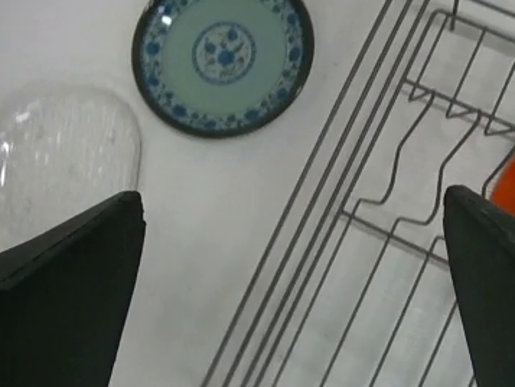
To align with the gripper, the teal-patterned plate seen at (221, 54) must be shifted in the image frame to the right.
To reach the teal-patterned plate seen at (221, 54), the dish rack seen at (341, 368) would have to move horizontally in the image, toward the left.
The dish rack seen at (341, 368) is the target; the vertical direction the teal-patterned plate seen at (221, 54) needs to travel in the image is down.
